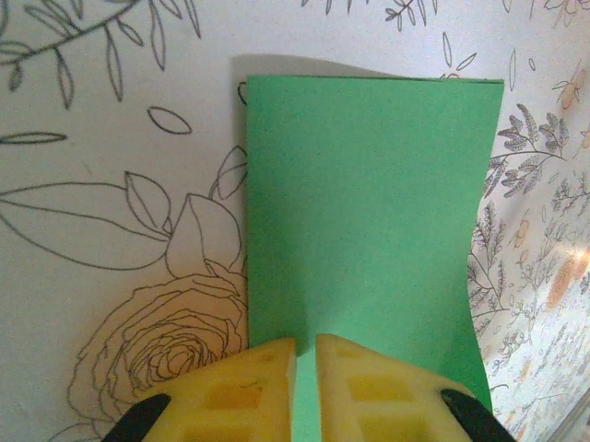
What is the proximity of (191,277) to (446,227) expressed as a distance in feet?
0.282

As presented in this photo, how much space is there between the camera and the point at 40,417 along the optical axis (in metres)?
0.060

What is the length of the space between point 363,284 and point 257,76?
0.063 metres

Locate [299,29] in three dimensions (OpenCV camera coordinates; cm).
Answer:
(0.0, -3.6, 6.7)

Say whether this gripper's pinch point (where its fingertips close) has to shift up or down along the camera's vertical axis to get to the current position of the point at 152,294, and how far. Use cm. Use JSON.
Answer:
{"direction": "up", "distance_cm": 2.1}

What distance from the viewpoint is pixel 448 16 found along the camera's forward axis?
0.091m

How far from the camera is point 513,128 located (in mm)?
131

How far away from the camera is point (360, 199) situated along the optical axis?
9.0 centimetres

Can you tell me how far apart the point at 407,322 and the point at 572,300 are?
23.8 cm

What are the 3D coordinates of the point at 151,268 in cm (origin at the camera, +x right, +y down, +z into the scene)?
(-2.6, 0.8, 6.4)

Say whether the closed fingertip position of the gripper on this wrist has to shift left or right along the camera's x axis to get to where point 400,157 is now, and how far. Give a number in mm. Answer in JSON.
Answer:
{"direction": "right", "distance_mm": 25}

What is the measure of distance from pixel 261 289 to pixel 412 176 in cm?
5.2

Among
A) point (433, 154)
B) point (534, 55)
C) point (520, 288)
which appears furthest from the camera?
point (520, 288)

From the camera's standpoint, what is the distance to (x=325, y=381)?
67mm

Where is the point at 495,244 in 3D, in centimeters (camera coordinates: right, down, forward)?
(8.5, 1.0, 15.3)

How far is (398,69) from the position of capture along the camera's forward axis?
0.282 ft

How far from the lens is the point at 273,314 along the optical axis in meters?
0.084

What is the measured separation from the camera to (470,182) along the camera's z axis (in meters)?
0.120

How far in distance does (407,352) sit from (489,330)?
0.079 meters

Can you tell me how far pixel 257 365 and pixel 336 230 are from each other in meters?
0.036

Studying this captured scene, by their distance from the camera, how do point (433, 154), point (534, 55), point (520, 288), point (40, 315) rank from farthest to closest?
point (520, 288) → point (534, 55) → point (433, 154) → point (40, 315)

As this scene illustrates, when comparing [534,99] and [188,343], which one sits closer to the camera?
[188,343]

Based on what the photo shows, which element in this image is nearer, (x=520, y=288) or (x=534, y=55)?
(x=534, y=55)

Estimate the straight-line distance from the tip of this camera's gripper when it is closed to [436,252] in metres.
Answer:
0.057

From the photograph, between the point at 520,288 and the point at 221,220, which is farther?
the point at 520,288

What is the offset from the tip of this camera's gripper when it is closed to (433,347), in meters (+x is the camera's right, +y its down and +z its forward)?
(0.052, 0.016, 0.048)

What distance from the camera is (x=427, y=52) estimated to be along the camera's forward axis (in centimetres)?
9.0
